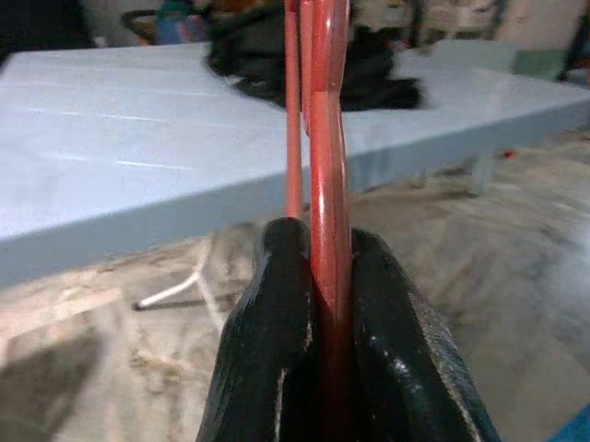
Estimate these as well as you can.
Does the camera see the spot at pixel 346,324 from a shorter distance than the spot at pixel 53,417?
Yes
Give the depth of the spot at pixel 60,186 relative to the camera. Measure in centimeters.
30.5 cm
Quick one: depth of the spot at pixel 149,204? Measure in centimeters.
28.2 cm
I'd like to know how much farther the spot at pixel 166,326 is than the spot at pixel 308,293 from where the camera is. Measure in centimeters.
99.3 cm
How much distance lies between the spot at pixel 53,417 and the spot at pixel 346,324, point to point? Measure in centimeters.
105.4 cm
